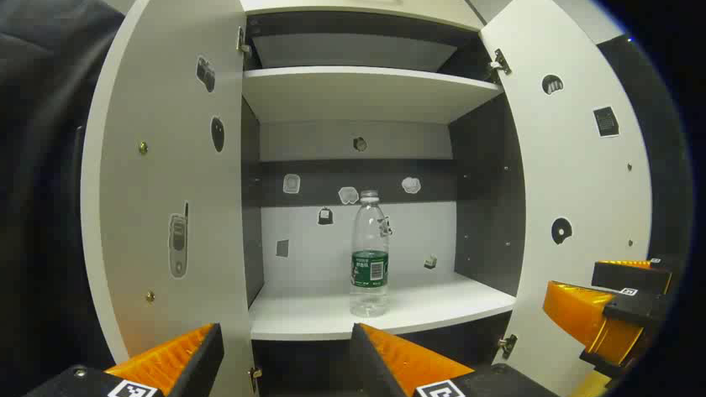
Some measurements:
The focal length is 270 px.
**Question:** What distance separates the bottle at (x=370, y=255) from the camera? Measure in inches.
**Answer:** 15.6

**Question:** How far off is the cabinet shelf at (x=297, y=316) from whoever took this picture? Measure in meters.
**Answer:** 0.380

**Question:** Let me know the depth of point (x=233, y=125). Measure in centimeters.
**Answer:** 29.7

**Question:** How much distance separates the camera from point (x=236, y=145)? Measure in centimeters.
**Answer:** 31.2

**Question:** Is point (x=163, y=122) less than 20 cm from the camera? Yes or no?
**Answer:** yes

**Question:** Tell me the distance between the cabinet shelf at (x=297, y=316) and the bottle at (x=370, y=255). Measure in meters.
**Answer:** 0.157

